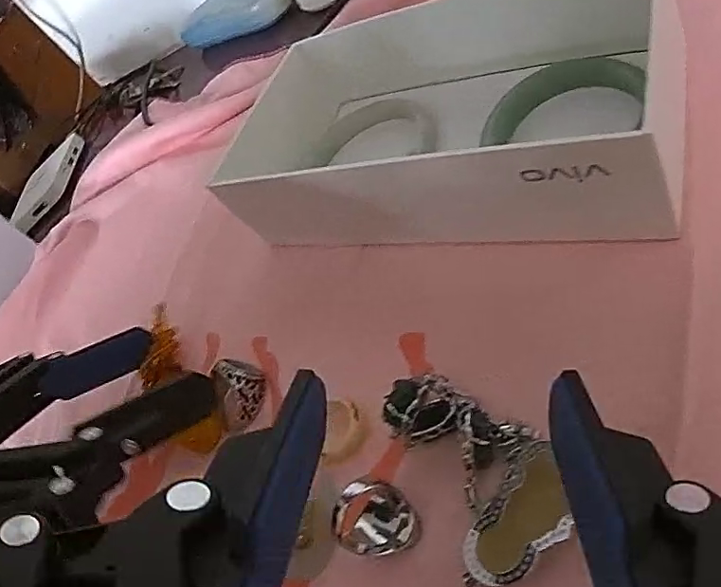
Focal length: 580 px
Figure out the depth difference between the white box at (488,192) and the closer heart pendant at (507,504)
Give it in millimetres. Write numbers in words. twenty-nine millimetres
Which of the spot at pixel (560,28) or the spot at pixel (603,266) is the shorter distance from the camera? the spot at pixel (603,266)
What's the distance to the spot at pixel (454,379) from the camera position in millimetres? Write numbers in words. one hundred eighty-one millimetres
